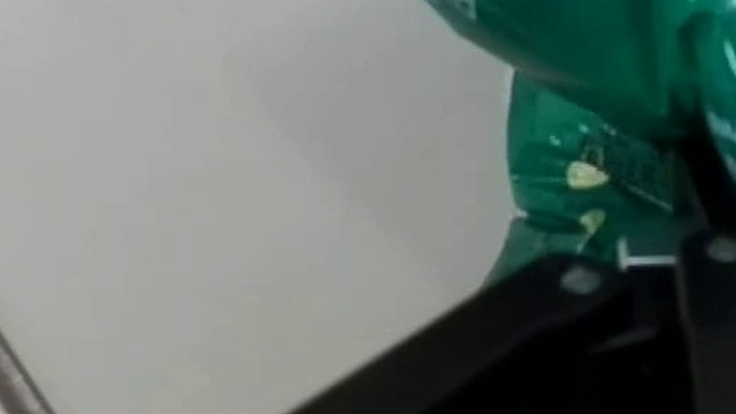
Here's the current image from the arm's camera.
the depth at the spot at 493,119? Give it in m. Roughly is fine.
0.22 metres
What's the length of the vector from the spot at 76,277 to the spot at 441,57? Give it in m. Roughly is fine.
0.10 metres
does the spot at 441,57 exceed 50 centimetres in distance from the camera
no
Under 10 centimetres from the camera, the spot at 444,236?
no
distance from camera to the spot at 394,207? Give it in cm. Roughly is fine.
23 centimetres
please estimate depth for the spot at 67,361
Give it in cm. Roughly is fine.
25 centimetres
